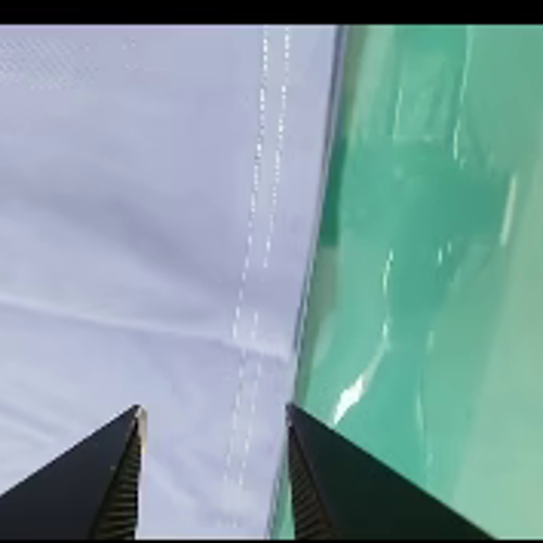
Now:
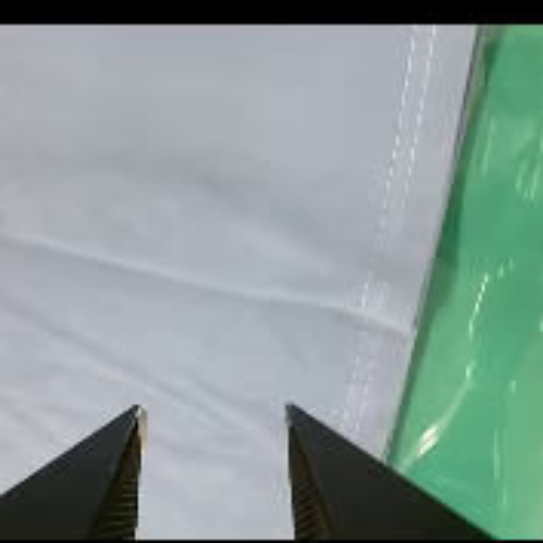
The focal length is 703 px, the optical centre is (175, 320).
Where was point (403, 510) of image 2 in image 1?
on the gripper
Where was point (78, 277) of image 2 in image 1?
out of view
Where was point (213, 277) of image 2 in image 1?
[87, 308]
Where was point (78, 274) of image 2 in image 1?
out of view
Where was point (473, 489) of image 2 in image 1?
hidden
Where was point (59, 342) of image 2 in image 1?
out of view
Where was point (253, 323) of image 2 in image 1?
[134, 354]
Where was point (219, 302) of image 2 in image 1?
[96, 333]
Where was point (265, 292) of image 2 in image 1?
[144, 322]
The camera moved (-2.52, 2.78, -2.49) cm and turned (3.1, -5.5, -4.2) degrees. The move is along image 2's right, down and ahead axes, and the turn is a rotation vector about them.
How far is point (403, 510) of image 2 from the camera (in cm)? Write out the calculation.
Match in image 1: it moves with the camera, so can't triangulate
Depth by eye ≈ 11.5 cm
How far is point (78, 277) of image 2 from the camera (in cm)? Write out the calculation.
Match in image 1: out of view, so can't triangulate
Depth by eye ≈ 33.7 cm
